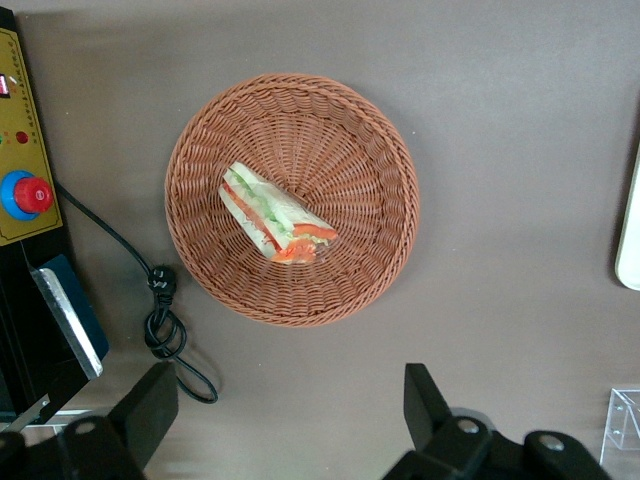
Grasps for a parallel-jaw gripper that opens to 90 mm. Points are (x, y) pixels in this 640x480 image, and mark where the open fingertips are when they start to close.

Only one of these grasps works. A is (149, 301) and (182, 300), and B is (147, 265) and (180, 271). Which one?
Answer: A

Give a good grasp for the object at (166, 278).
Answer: [[150, 299], [180, 304]]

